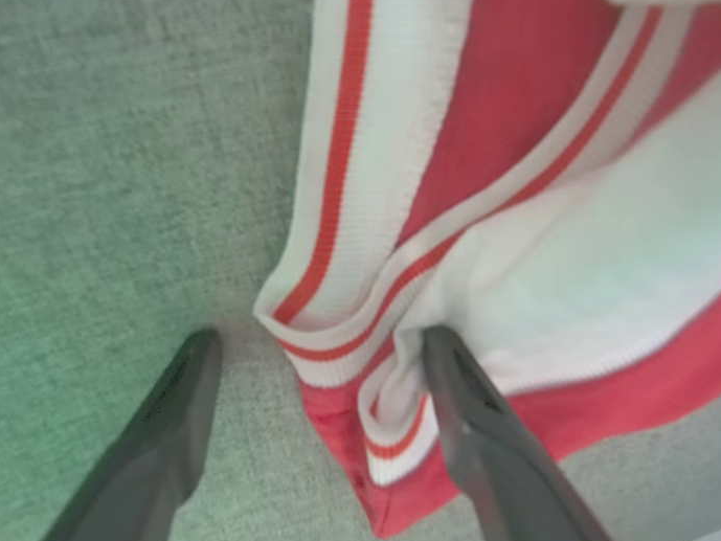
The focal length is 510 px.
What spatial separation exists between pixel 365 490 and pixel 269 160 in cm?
7.7

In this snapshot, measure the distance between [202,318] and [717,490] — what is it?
211mm

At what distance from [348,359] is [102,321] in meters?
0.045

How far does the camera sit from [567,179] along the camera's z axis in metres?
0.096

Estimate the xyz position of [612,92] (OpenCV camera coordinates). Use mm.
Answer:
(43, -30, 90)

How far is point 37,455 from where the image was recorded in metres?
0.091

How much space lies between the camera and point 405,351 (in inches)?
3.98

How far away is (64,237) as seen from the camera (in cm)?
7.8

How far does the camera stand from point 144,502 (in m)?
0.067

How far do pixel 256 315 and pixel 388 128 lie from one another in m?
0.040

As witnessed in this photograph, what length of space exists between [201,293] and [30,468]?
0.049 metres

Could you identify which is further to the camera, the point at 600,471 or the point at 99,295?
the point at 600,471

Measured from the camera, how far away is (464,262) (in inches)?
3.81

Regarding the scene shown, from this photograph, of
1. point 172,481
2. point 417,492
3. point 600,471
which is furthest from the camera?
point 600,471

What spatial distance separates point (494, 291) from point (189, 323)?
0.057m

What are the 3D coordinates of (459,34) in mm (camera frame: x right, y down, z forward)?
(15, -35, 78)

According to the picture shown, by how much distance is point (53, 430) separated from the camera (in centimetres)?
9.0

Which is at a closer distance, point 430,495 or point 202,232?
point 202,232

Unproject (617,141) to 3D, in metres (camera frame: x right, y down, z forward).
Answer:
(0.046, -0.023, 0.095)

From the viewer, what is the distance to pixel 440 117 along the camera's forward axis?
0.084 meters

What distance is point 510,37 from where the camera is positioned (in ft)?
0.266

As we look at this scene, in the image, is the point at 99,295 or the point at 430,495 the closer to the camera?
the point at 99,295

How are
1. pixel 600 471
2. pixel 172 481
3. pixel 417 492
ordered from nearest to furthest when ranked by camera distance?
pixel 172 481 < pixel 417 492 < pixel 600 471
